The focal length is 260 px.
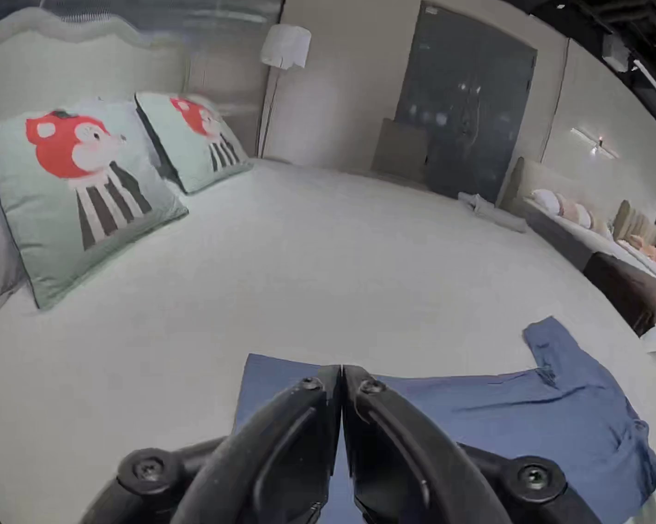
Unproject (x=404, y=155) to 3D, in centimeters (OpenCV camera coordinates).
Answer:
(55.3, -78.1, 176.1)

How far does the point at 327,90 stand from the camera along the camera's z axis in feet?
7.511

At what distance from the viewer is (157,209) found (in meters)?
0.490

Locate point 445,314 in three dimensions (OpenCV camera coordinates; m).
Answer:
(0.205, 0.094, 0.426)

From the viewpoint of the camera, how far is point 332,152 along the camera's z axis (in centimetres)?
260.5

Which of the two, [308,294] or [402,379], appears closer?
[402,379]

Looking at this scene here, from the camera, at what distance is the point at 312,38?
2031 millimetres

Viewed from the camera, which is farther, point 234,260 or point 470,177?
point 470,177

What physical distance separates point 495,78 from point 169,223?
125.80 inches

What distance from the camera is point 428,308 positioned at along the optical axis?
43.4 centimetres

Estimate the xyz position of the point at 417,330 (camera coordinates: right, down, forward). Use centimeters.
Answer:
(13.8, 10.7, 38.6)

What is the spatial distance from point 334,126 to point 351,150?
31.0 centimetres

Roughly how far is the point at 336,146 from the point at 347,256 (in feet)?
7.716

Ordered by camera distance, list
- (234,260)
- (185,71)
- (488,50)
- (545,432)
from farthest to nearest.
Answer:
(488,50) → (185,71) → (234,260) → (545,432)

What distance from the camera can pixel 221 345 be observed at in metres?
0.309

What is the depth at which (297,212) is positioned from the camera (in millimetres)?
708

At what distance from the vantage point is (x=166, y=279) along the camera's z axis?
389mm

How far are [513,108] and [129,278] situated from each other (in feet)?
11.227

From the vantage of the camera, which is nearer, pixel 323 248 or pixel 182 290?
pixel 182 290

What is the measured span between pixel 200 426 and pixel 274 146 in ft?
9.234

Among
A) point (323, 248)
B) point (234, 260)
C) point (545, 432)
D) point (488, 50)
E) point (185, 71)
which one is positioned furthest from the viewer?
point (488, 50)

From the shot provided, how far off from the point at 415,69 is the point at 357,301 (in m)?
2.757

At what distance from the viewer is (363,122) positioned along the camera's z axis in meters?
2.429
